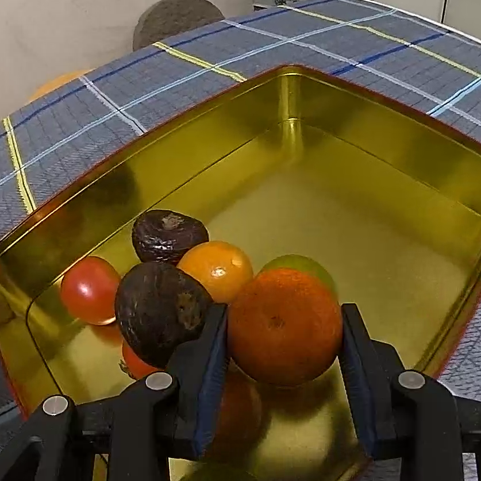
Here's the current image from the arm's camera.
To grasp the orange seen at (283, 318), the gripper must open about 3 centimeters.
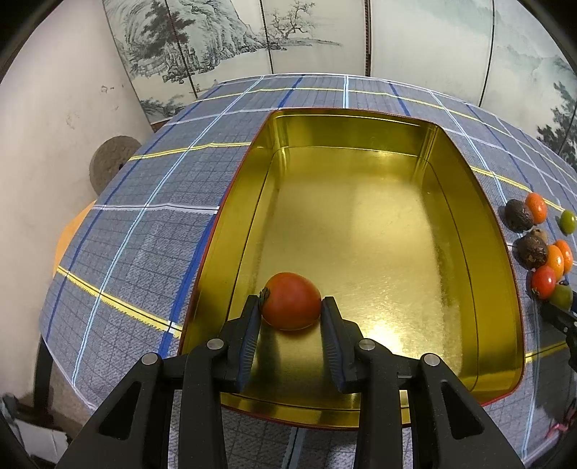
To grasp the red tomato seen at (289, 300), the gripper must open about 3 centimeters.
